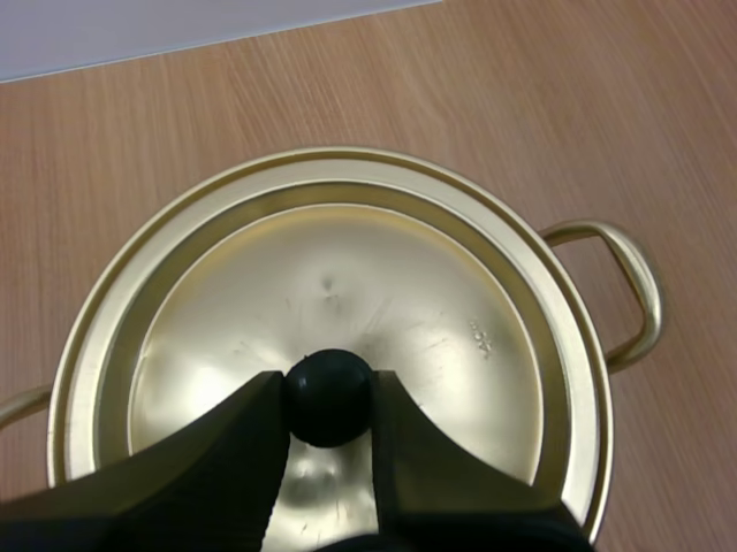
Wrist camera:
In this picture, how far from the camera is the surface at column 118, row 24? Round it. It's 25 cm away.
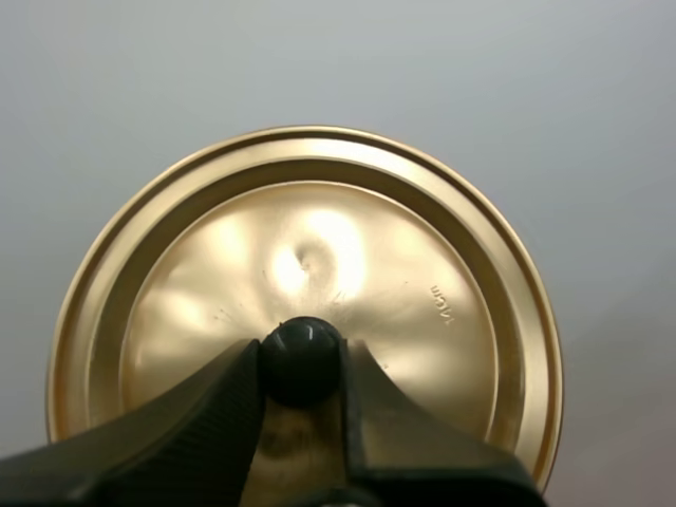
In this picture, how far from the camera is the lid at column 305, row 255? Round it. It's 15 cm away.
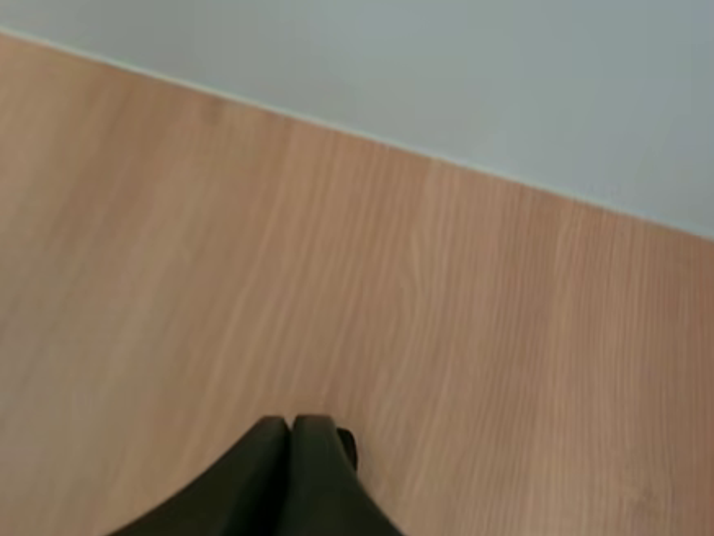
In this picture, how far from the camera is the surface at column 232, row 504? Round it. It's 8 cm away.
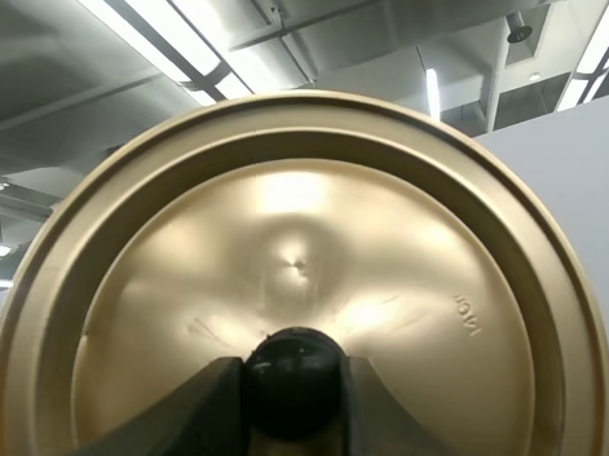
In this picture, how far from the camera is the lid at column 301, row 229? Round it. It's 15 cm away.
